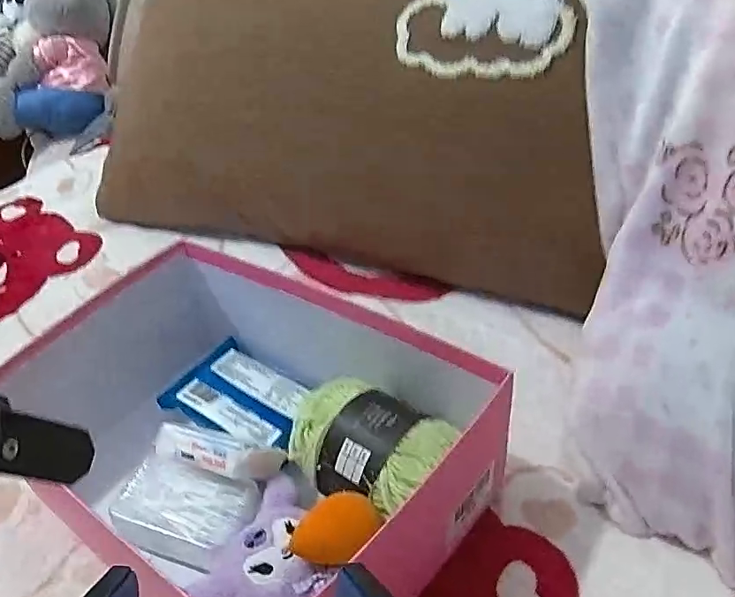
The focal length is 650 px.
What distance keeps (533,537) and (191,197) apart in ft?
1.53

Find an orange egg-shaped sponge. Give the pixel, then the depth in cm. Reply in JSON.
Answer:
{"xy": [331, 525], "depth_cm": 33.9}

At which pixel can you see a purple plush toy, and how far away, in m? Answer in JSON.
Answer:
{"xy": [264, 568], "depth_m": 0.341}

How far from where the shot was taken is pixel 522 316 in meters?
0.53

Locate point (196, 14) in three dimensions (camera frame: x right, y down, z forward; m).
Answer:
(-0.165, -0.312, 0.647)

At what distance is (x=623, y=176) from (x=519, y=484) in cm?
21.4

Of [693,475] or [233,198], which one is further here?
[233,198]

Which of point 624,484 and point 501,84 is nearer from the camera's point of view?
point 624,484

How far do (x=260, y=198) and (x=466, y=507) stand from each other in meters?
0.37

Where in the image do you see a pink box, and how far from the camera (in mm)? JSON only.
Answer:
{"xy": [489, 448], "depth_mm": 356}

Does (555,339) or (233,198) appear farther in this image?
(233,198)

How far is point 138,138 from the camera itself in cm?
67.9

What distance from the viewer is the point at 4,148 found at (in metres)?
1.16

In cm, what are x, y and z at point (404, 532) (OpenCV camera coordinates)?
(1.9, 10.9, 29.7)

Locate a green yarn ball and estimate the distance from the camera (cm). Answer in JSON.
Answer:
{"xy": [372, 439], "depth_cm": 37.1}

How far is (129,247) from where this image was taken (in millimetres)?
685

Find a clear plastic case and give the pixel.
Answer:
[176, 505]

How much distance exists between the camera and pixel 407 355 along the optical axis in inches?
15.78

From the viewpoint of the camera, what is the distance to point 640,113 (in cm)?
38.6

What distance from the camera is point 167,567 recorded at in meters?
0.38

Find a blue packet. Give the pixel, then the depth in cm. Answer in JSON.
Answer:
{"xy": [229, 396], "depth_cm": 47.5}

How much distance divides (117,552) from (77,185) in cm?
62.3

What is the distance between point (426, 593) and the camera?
36.1cm
